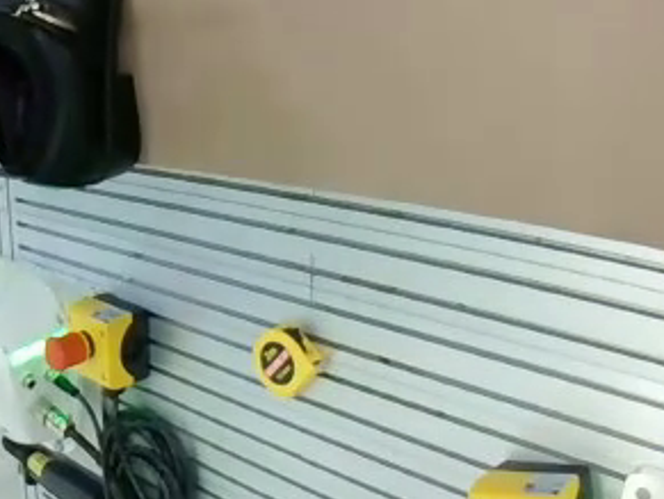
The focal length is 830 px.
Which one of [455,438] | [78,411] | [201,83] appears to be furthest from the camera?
[78,411]

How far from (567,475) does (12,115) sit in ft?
1.532

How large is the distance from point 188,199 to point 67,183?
210 millimetres

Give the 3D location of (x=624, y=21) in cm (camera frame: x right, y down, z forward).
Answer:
(13.8, -10.6, 36.3)

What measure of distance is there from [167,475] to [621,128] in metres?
0.634

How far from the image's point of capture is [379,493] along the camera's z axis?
69.7 centimetres

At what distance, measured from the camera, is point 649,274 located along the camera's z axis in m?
0.518

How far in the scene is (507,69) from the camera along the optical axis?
15.96 inches

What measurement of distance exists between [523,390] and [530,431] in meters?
0.033

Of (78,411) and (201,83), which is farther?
(78,411)

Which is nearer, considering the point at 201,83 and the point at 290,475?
the point at 201,83

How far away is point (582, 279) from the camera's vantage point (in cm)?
54.7

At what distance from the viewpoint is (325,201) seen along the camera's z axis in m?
0.673

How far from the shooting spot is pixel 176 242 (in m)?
0.796

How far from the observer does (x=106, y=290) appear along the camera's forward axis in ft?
2.900

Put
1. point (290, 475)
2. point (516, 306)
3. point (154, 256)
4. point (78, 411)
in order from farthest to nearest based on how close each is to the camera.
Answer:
1. point (78, 411)
2. point (154, 256)
3. point (290, 475)
4. point (516, 306)

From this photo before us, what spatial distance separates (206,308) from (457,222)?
0.292m

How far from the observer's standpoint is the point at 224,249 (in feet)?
2.479

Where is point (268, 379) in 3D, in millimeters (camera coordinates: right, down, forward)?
(-55, 114, 719)

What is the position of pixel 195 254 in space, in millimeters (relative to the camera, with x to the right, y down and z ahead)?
(-130, 4, 781)

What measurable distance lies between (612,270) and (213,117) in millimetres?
282

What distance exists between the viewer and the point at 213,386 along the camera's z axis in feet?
2.636

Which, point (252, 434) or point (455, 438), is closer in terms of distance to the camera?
point (455, 438)
